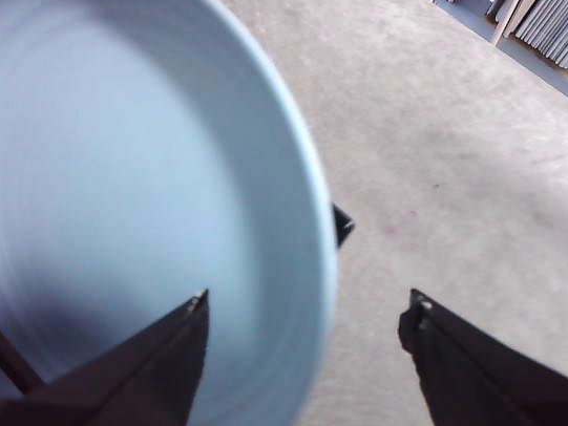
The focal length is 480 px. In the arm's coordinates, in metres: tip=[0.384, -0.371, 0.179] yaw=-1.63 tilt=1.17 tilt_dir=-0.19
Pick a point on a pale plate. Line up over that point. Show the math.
Pale plate: at (144, 168)
Going straight down, the gripper lands at: (262, 390)
Offset right in the image ≈ -0.062 m
Offset up in the image ≈ 0.077 m
Image right, in the arm's axes = (cos(yaw), sin(yaw)) = (cos(-1.63), sin(-1.63)) = (-0.059, -0.998)
Image up, in the arm's axes = (-sin(yaw), cos(yaw)) = (0.998, -0.059)
Move = offset right × image right + offset up × image up = -0.062 × (-0.059, -0.998) + 0.077 × (0.998, -0.059) = (0.081, 0.057) m
New position = tip + move = (0.384, -0.371) + (0.081, 0.057) = (0.465, -0.314) m
Length of the move = √(0.081² + 0.057²) = 0.099 m
Lined up before moving (within 0.02 m)? 0.099 ≥ 0.02, so no
